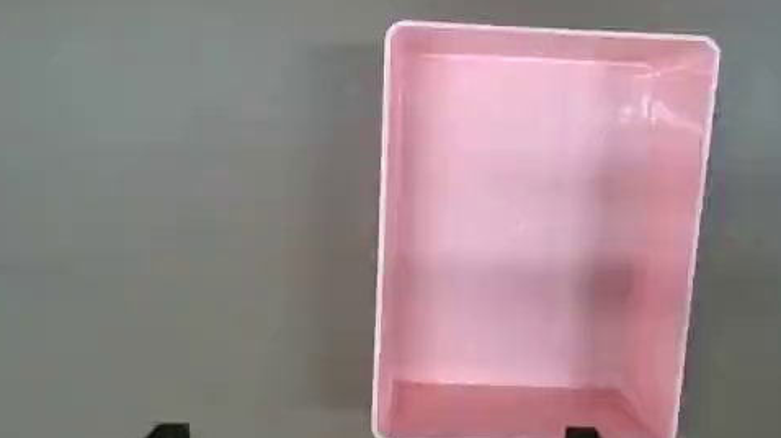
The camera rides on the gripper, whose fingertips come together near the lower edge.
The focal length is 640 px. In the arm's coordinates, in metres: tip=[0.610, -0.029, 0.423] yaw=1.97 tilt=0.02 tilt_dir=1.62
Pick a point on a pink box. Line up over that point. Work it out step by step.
Pink box: pixel (543, 232)
Spot straight below the gripper: (402, 226)
Offset right in the image ≈ 0.127 m
Offset up in the image ≈ -0.008 m
Image right, in the arm's axes = (cos(yaw), sin(yaw)) = (cos(1.97), sin(1.97)) = (-0.389, 0.921)
Image up, in the arm's axes = (-sin(yaw), cos(yaw)) = (-0.921, -0.389)
Move = offset right * image right + offset up * image up = 0.127 * (-0.389, 0.921) + (-0.008) * (-0.921, -0.389) = (-0.042, 0.120) m
Goal = tip + move = (0.610, -0.029) + (-0.042, 0.120) = (0.568, 0.091) m
Length of the move = sqrt((-0.042)^2 + 0.120^2) = 0.127 m
Lined up to begin with (within 0.02 m)? 0.127 >= 0.02, so no
